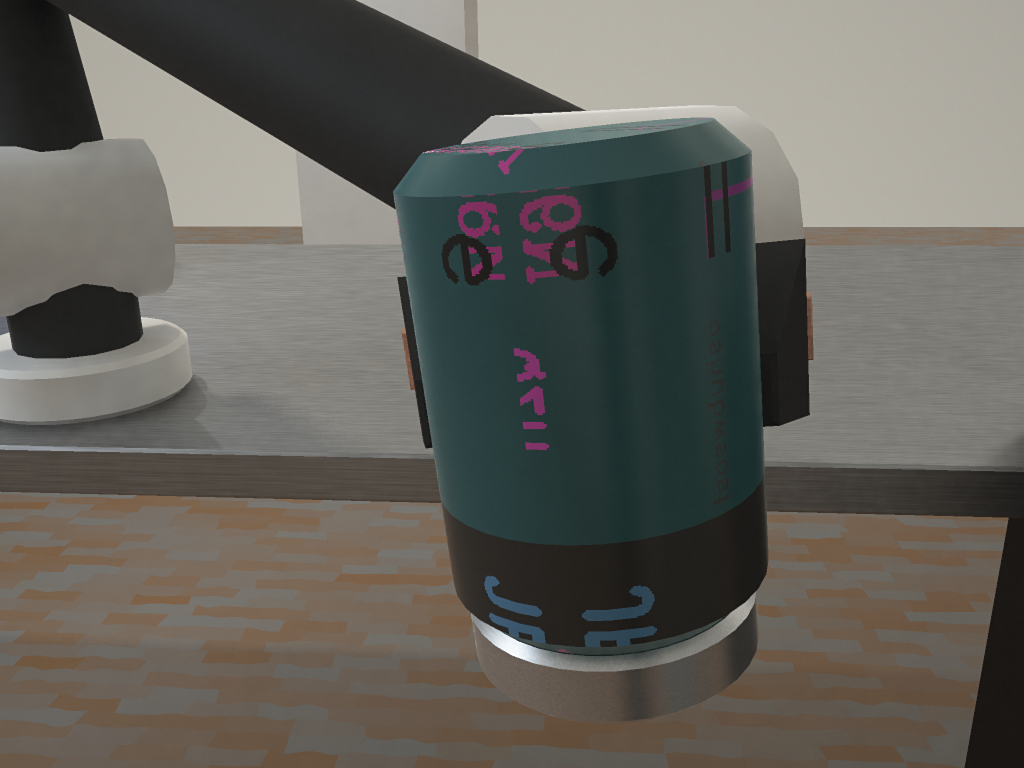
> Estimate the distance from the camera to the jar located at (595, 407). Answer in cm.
15.4 cm.
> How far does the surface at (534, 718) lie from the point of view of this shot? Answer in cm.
134.5 cm.
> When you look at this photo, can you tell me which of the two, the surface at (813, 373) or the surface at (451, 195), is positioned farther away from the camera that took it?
The surface at (813, 373).
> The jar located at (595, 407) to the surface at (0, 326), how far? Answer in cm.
78.5 cm.
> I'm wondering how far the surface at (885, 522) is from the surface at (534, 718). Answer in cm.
93.6 cm.
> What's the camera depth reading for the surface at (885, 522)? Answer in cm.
189.8 cm.
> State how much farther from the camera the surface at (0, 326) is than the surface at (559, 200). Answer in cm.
65.1 cm.
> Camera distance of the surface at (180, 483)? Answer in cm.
53.9 cm.
